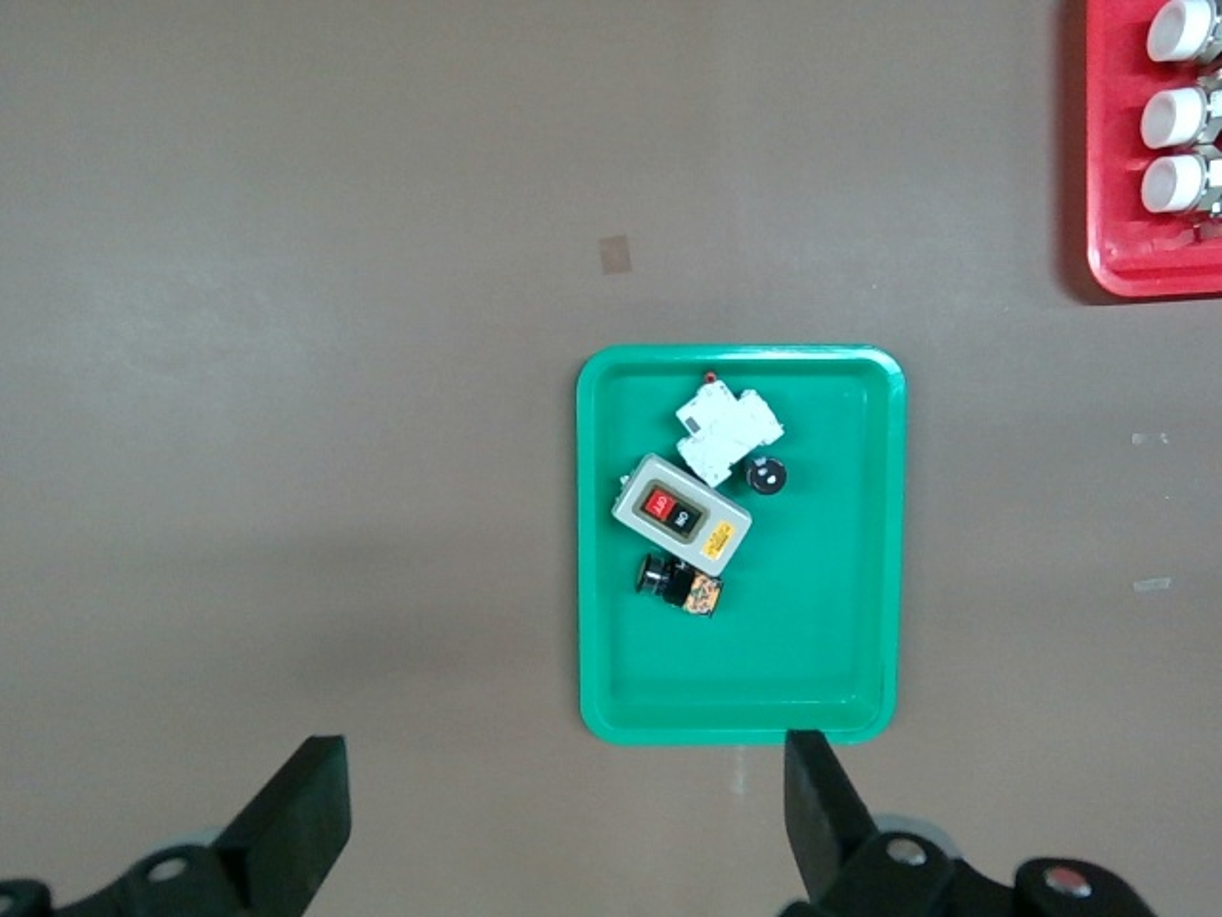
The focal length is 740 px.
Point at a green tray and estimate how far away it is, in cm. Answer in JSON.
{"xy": [795, 650], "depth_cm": 63.3}
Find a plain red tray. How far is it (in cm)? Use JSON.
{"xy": [1142, 253], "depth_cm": 59.9}
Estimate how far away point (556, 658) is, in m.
0.635
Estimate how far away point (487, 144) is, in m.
0.591
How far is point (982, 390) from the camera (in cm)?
61.4
